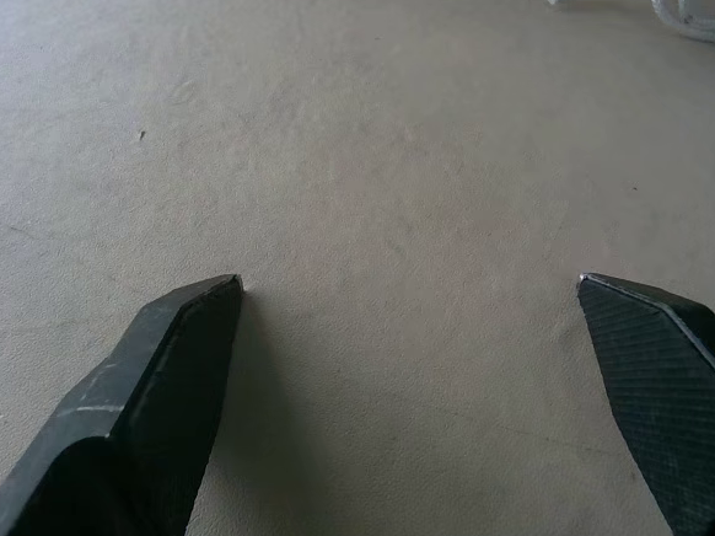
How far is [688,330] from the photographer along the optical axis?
6.7 centimetres

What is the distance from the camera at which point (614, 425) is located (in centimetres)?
9.0

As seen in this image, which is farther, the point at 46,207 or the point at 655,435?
the point at 46,207

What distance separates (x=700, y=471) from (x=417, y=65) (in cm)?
12.3

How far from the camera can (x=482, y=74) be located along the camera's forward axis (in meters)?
0.143

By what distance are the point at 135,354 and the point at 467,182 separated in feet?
0.286

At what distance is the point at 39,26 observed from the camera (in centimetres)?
14.8

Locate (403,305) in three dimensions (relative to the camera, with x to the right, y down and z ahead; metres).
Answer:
(0.010, 0.008, 0.103)

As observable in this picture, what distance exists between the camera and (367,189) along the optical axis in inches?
4.70

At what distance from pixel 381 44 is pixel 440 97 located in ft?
0.093

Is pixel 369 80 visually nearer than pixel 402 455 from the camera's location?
No

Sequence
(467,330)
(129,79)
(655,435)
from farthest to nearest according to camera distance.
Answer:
(129,79)
(467,330)
(655,435)

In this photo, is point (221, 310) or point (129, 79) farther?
point (129, 79)

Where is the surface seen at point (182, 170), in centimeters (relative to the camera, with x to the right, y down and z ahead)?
(-4.4, -2.4, 12.1)

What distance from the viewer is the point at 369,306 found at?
0.103 metres

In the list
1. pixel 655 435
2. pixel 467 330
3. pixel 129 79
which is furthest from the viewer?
pixel 129 79

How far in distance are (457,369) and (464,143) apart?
64mm

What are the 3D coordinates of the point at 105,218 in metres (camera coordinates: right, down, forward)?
(-0.058, -0.012, 0.112)

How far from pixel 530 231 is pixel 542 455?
2.02 inches

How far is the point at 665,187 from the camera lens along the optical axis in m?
0.123

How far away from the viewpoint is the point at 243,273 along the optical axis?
0.107 m

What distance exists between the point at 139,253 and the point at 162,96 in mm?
52

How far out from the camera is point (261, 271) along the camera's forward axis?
107 mm
